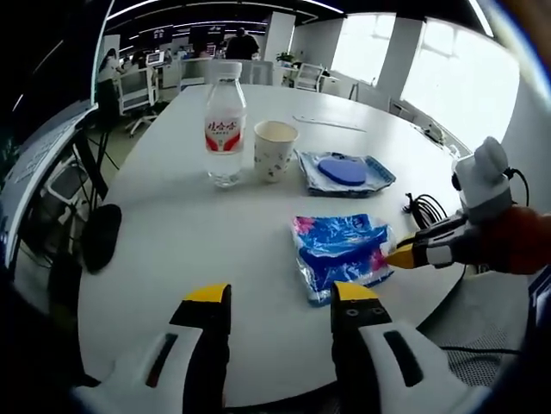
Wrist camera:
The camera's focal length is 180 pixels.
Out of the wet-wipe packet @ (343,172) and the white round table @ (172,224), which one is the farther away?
The wet-wipe packet sits farther back.
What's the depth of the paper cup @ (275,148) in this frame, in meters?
Roughly 0.235 meters from the viewpoint.
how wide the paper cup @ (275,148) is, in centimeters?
About 5.4 centimeters.
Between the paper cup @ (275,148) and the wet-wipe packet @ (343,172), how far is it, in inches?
Close to 6.3 inches.
